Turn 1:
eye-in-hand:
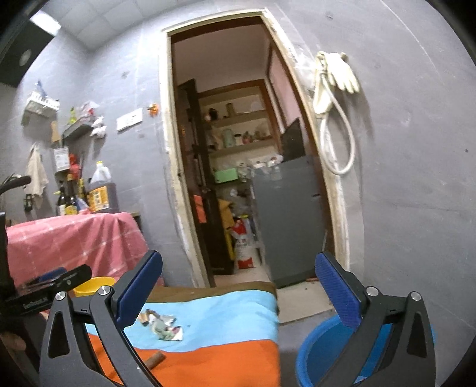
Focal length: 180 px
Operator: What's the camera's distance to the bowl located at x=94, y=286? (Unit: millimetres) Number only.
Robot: 379
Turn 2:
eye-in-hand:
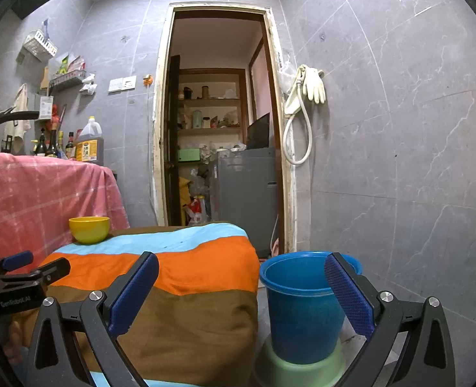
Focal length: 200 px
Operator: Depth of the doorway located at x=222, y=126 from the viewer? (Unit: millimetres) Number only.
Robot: 2296
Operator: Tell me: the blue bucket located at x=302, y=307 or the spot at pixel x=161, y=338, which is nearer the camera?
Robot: spot at pixel x=161, y=338
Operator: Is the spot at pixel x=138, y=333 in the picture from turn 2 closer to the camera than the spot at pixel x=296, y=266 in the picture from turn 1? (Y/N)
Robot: Y
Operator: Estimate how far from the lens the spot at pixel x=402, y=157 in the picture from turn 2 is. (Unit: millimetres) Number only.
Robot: 473
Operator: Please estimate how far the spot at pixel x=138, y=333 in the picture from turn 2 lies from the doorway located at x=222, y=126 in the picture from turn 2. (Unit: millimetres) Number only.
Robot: 2343
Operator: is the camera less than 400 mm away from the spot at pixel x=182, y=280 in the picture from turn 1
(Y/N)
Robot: N
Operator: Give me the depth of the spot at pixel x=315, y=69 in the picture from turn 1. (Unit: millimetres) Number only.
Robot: 609
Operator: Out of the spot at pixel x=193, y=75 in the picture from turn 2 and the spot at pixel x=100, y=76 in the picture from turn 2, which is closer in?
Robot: spot at pixel x=100, y=76 in the picture from turn 2
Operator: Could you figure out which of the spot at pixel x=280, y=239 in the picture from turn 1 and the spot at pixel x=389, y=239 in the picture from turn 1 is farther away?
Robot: spot at pixel x=280, y=239 in the picture from turn 1
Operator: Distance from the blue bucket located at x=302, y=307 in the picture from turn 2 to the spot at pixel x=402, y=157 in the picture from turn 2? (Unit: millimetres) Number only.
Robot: 546
